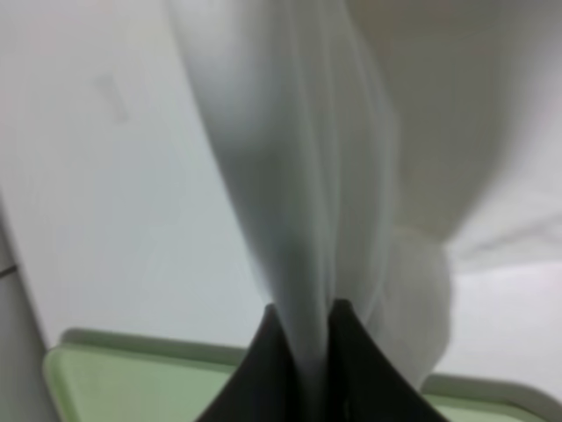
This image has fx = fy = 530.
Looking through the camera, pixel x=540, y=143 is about 0.220 m away.
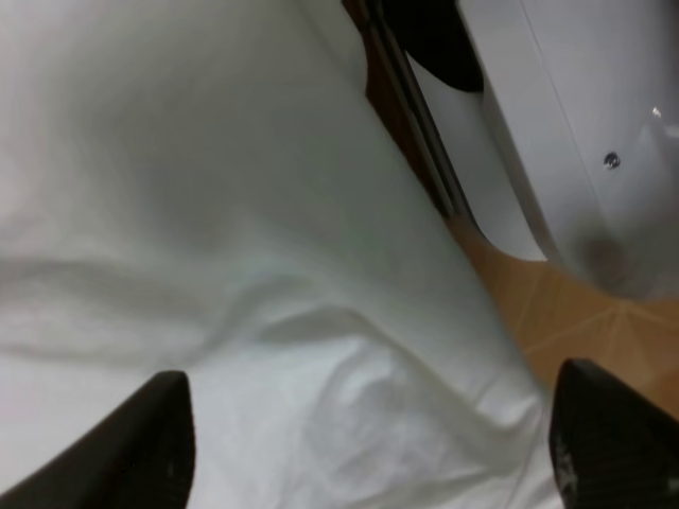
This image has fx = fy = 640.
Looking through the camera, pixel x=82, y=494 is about 0.074 m away.
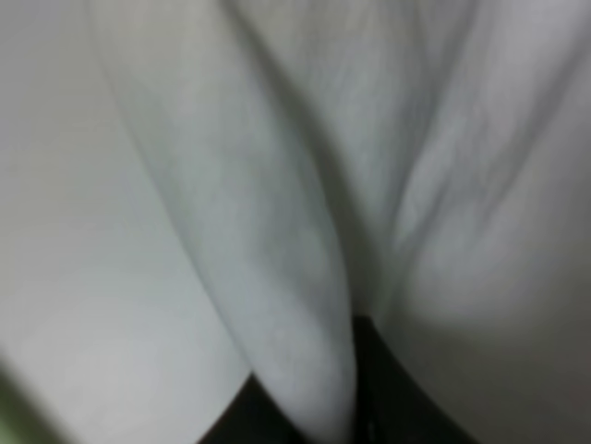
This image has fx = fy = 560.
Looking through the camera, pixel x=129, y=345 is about 0.157 m away.
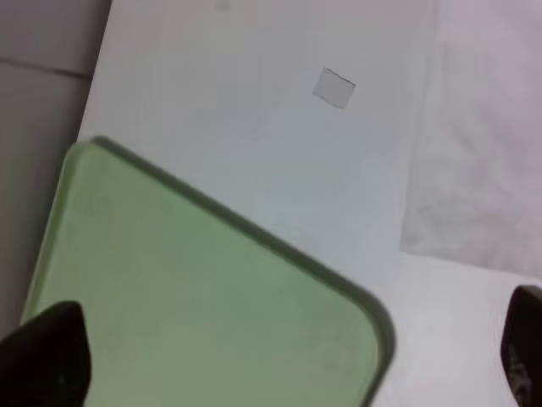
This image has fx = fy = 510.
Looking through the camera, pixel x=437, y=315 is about 0.324 m away.
